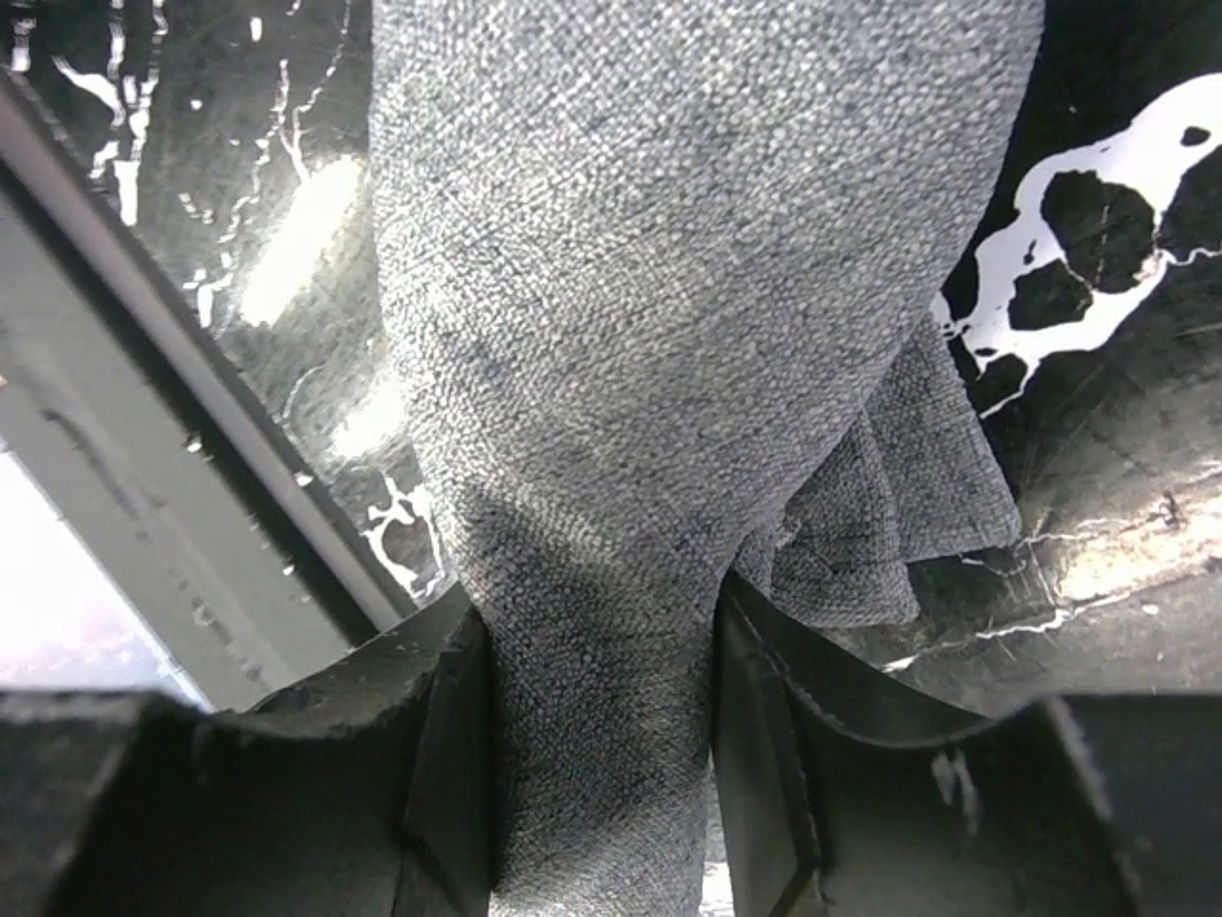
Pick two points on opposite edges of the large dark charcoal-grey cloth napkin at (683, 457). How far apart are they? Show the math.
Physical size ≈ 8.6 cm
Edges: (421, 457), (990, 457)
Size in pixels = 990 - 421 = 569 px
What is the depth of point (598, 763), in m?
0.11
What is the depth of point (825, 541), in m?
0.13
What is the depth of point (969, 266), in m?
0.11
